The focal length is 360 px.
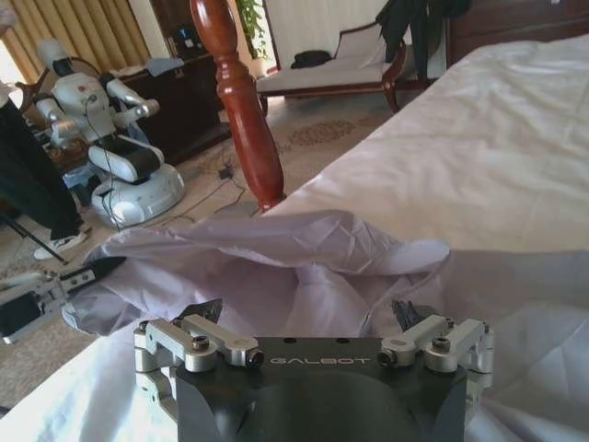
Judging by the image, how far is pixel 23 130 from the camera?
209.5 centimetres

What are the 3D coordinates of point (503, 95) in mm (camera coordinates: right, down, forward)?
(562, -336, 936)

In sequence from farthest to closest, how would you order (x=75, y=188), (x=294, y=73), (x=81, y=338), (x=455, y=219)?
1. (x=294, y=73)
2. (x=75, y=188)
3. (x=81, y=338)
4. (x=455, y=219)

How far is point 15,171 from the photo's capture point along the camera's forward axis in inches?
80.68

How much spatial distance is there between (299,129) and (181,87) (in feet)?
3.68

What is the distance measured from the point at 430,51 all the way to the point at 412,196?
105.43 inches

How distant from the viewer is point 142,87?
2.88m

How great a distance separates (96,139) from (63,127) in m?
0.25

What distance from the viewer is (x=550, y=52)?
3.838 feet

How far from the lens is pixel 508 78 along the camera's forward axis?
104.5 cm

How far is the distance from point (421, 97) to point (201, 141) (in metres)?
2.77

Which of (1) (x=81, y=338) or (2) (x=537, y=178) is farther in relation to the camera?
(1) (x=81, y=338)

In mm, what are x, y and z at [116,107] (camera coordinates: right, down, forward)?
(-1216, -813, 2509)

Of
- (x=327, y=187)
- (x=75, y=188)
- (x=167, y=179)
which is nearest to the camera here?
(x=327, y=187)

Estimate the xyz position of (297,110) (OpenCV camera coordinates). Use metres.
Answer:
(0.086, -1.229, 3.942)

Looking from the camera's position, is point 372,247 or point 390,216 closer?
point 372,247

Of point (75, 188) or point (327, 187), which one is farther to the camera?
point (75, 188)

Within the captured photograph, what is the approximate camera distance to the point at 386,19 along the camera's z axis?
8.936 feet

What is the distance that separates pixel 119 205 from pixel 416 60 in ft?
7.68

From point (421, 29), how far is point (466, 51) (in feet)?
1.55

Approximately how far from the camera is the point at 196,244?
379mm

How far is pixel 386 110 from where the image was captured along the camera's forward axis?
10.356 ft

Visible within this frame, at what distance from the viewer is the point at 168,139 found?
10.795 ft
